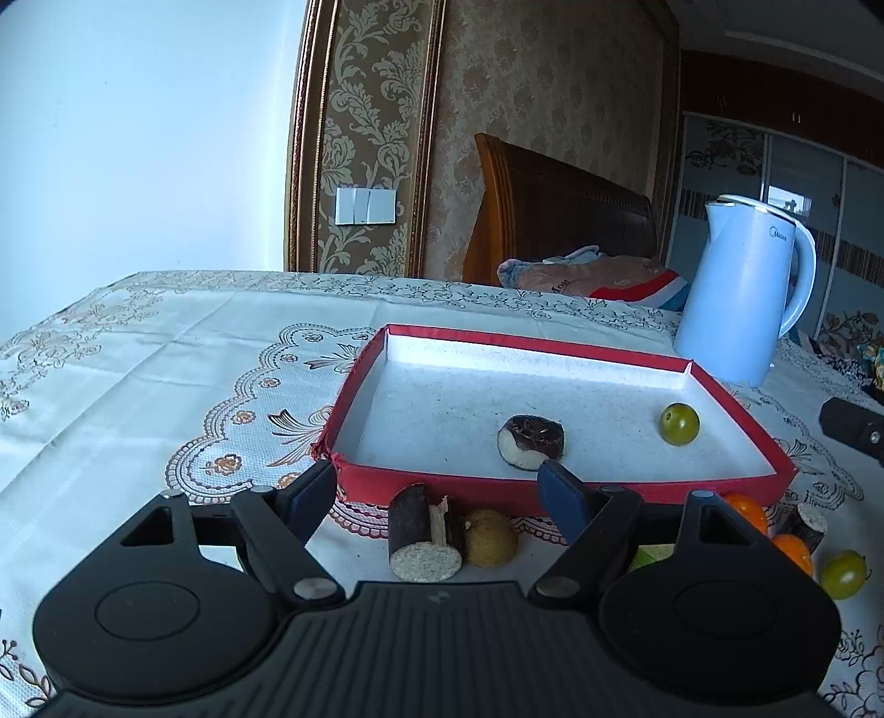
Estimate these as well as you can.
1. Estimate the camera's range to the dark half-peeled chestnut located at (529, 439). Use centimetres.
24.4
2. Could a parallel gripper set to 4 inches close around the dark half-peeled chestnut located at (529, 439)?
yes
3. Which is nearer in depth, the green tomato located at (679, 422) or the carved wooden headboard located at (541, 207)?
green tomato
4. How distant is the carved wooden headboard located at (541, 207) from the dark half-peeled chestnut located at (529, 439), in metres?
1.327
